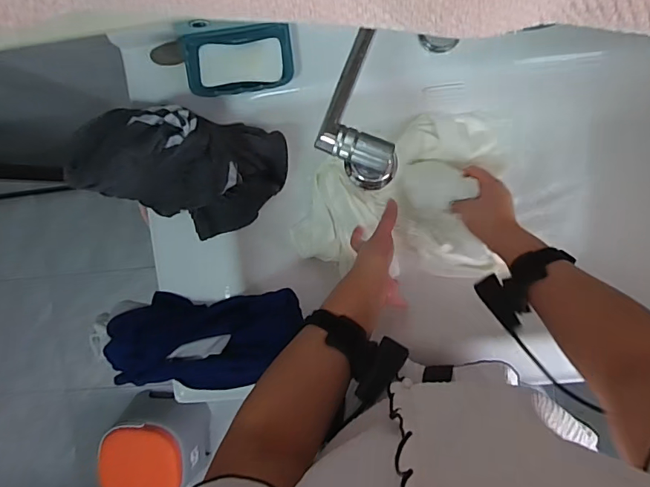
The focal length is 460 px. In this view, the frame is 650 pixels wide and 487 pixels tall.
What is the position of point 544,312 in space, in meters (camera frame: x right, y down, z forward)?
(0.229, 0.072, 0.475)

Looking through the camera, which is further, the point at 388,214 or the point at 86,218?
the point at 86,218

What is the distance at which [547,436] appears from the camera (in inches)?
13.91

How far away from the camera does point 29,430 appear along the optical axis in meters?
1.55

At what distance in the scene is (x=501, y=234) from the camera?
56.0 cm

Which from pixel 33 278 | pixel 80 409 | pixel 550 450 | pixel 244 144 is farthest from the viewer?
pixel 80 409

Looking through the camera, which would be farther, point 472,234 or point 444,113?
point 444,113

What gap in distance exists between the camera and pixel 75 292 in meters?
1.48

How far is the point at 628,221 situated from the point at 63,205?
1586mm

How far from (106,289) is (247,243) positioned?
43.77 inches

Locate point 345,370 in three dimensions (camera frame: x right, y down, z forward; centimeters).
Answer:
(2.1, 13.0, 46.4)

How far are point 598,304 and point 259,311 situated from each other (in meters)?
0.37

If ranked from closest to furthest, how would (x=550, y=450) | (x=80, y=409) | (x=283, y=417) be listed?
1. (x=550, y=450)
2. (x=283, y=417)
3. (x=80, y=409)

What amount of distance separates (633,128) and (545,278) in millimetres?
299

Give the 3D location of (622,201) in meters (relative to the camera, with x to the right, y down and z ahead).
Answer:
(0.417, -0.059, 0.639)

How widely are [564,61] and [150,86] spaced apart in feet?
1.82

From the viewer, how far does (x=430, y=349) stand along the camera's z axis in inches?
23.84

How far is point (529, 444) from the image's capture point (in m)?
0.34

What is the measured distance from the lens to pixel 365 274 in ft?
1.69

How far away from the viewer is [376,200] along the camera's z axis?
68.6 centimetres

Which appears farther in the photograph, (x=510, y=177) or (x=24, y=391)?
(x=24, y=391)

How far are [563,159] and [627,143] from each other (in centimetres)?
7.9

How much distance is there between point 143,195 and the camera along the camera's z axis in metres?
0.55
